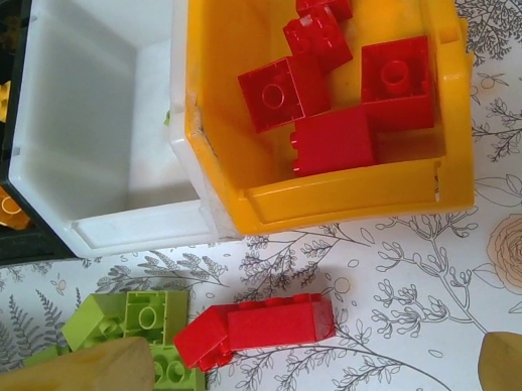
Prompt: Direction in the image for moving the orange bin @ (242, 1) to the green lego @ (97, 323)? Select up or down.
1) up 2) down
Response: 2

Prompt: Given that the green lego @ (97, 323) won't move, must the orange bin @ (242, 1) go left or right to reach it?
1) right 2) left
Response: 2

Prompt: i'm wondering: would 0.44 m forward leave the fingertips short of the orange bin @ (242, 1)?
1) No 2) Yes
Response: 1

